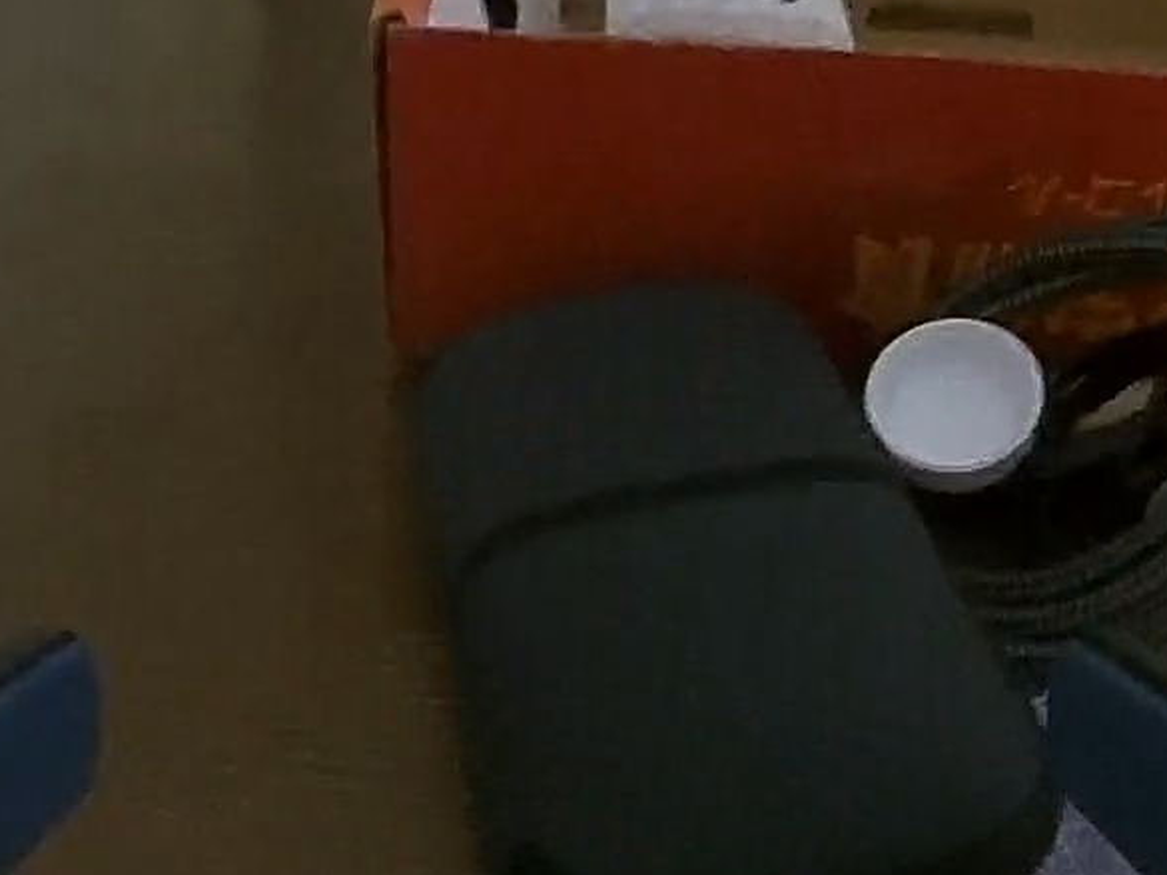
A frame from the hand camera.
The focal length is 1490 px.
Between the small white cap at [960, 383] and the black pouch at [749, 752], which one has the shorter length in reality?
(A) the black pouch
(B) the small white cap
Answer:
(B)
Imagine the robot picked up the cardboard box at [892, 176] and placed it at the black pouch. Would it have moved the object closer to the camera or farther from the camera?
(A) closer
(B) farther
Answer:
(A)
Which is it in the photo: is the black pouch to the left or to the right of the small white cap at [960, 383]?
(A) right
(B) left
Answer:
(B)
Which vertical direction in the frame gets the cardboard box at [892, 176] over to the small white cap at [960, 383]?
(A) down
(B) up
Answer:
(A)
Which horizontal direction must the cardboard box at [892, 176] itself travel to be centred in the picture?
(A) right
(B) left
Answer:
(B)
